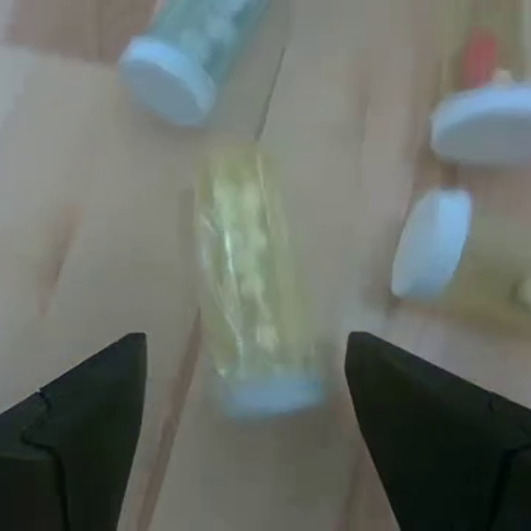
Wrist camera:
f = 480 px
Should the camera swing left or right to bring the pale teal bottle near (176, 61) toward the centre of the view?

left

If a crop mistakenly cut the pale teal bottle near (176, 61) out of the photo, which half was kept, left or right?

right

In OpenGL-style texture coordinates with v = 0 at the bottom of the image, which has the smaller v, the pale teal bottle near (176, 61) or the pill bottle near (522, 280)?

the pill bottle

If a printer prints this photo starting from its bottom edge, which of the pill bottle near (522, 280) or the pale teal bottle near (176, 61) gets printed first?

the pill bottle

